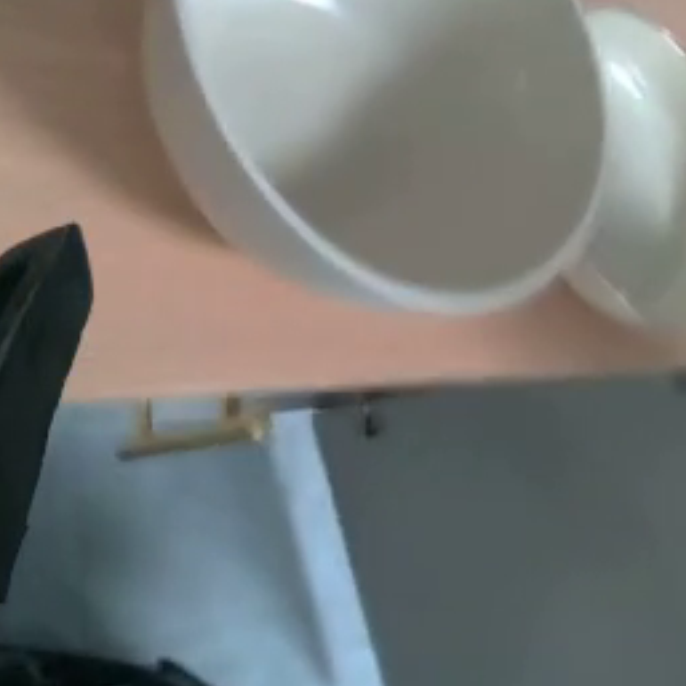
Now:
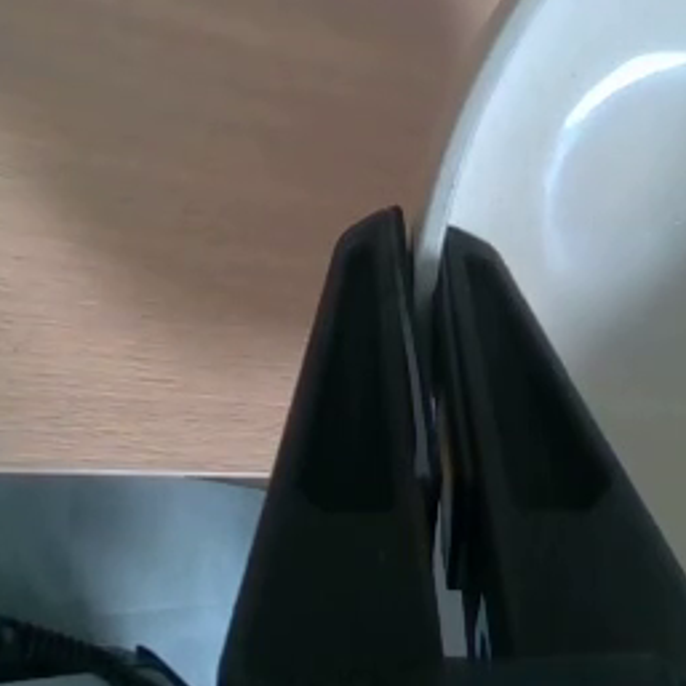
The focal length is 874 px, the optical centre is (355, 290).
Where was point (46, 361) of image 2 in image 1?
hidden
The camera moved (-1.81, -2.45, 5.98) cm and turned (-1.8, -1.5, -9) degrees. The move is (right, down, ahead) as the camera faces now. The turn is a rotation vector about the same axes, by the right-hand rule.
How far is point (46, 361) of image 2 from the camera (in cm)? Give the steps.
In image 1: hidden, so can't triangulate
Estimated depth ~ 15.0 cm
